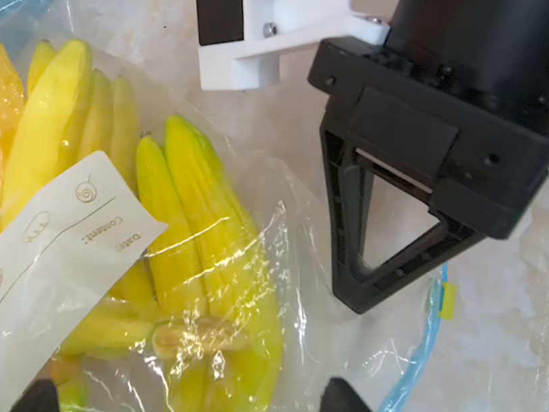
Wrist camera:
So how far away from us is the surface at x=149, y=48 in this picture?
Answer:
Around 33.8 cm
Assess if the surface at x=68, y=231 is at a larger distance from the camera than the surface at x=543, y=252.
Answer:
No
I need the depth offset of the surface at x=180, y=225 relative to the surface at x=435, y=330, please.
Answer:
Around -5.8 cm
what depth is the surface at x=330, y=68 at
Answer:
Around 15.1 cm
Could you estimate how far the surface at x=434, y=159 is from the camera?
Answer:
Around 14.1 cm
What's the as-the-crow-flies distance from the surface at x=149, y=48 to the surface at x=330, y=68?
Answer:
Around 23.4 cm
